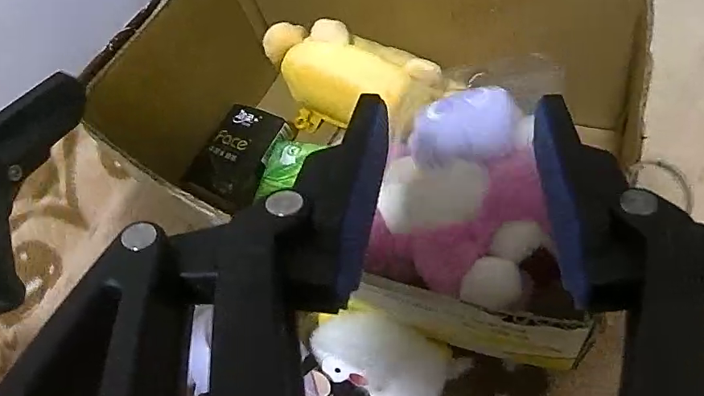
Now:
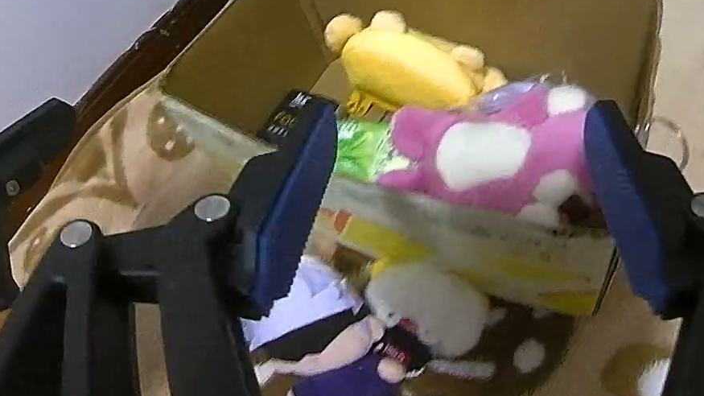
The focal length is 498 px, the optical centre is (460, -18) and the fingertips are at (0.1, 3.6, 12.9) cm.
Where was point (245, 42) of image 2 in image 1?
[180, 53]
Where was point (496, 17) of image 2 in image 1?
[463, 21]
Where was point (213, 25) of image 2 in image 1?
[140, 36]
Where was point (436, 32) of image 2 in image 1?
[387, 42]
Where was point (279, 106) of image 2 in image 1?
[221, 124]
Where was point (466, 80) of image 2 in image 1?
[421, 96]
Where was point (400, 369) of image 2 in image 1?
out of view
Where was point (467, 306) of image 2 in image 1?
[425, 358]
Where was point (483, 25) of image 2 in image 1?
[450, 30]
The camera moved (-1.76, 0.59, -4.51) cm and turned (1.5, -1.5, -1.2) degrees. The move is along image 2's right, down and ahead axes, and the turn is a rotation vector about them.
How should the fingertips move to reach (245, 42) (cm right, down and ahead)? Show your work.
Same point in image 1: (180, 53)
Lens distortion: too large to triangulate
Depth by eye ≈ 30.1 cm
Right of the camera ≈ -13.9 cm
Down from the camera ≈ 3.9 cm
From the fingertips = (right, down, depth) − fingertips = (-13.9, 3.9, 30.1) − (0.1, 3.6, 12.9) = (-14.0, 0.3, 17.2) cm
Between the fingers? no
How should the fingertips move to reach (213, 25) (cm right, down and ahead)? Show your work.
Same point in image 1: (140, 36)
Lens distortion: too large to triangulate
Depth by eye ≈ 27.4 cm
Right of the camera ≈ -14.9 cm
Down from the camera ≈ 2.6 cm
From the fingertips = (right, down, depth) − fingertips = (-14.9, 2.6, 27.4) − (0.1, 3.6, 12.9) = (-15.0, -1.0, 14.5) cm
Between the fingers? no
